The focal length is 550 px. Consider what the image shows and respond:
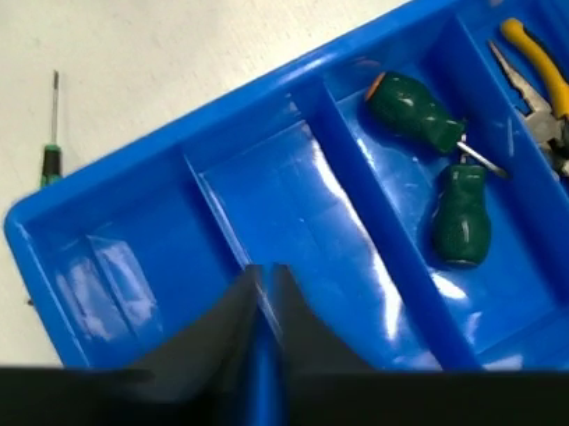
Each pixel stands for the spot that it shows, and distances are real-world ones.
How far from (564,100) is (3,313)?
1.202ft

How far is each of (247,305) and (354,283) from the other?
8.77 inches

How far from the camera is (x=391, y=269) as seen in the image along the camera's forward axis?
330mm

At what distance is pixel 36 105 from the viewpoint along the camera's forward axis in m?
0.345

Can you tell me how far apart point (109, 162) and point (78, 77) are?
0.393 ft

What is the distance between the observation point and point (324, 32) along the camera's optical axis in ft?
1.148

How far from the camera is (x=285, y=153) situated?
1.105ft

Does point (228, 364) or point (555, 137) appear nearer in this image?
point (228, 364)

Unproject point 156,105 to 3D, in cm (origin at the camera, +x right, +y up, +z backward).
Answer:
(-8.0, 6.8, -34.5)

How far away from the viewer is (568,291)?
31.9 cm

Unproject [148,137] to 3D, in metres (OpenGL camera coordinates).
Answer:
(-0.064, 0.036, -0.258)

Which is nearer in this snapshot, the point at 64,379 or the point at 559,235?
the point at 64,379

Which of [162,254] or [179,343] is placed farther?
[162,254]

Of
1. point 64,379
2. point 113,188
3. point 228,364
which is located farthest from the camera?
point 113,188

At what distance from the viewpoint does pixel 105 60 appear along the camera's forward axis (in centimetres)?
34.8

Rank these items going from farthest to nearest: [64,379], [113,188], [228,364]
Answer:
[113,188] > [228,364] > [64,379]

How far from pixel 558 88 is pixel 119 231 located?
28.3cm

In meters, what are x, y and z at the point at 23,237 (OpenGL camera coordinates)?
(-0.122, -0.011, -0.255)

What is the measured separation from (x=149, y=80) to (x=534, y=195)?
0.242 meters

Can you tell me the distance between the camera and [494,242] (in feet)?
1.092

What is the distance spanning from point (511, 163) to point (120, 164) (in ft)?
0.708

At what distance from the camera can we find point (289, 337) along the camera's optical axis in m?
0.094

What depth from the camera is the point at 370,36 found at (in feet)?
0.859
